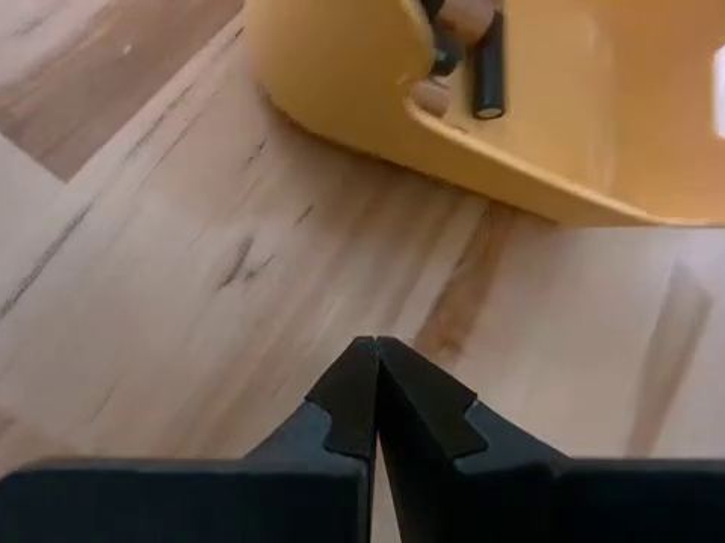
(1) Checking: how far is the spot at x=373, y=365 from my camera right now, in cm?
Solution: It's roughly 8.8 cm from the lens.
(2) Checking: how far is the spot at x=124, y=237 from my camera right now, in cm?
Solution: It's roughly 10.0 cm from the lens.
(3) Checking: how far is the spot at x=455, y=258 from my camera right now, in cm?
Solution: It's roughly 14.7 cm from the lens.
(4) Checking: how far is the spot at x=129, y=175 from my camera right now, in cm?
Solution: It's roughly 10.1 cm from the lens.
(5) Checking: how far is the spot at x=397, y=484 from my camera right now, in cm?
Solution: It's roughly 8.5 cm from the lens.
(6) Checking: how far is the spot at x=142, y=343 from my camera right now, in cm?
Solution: It's roughly 9.9 cm from the lens.
